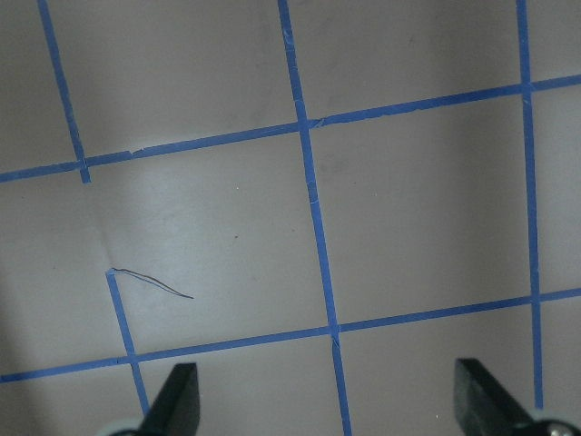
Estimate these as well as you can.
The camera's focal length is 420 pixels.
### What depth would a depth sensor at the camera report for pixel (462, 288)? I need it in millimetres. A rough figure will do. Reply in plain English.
Maybe 491 millimeters.

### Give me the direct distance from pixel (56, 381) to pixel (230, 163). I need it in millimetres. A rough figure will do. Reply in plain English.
My estimate is 347 millimeters.

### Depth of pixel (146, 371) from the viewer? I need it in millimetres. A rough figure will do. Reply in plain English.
Roughly 515 millimeters.

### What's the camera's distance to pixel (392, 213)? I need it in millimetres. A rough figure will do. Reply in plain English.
The camera is 473 millimeters from pixel (392, 213).

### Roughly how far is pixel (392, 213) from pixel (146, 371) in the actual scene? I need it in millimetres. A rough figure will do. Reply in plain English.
I'd say 351 millimeters.

